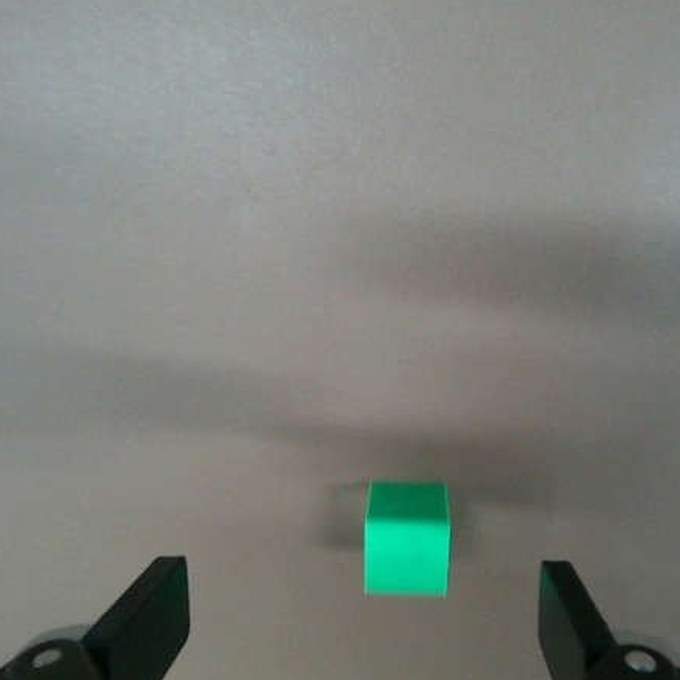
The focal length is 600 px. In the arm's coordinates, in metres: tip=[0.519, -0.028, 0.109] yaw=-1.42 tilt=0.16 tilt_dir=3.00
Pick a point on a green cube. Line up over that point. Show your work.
Green cube: pixel (406, 528)
Where the gripper would land: (390, 450)
Gap right in the picture ≈ 0.010 m
Gap up in the picture ≈ -0.010 m
Picture right, in the arm's axes = (cos(yaw), sin(yaw)) = (cos(-1.42), sin(-1.42)) = (0.150, -0.989)
Picture up, in the arm's axes = (-sin(yaw), cos(yaw)) = (0.989, 0.150)
Move = gap right × picture right + gap up × picture up = 0.010 × (0.150, -0.989) + (-0.010) × (0.989, 0.150) = (-0.008, -0.011) m
Goal = tip + move = (0.519, -0.028) + (-0.008, -0.011) = (0.511, -0.039) m
Distance to move = √((-0.008)² + (-0.011)²) = 0.014 m
Already lined up (within 0.02 m)? 0.014 < 0.02, so yes
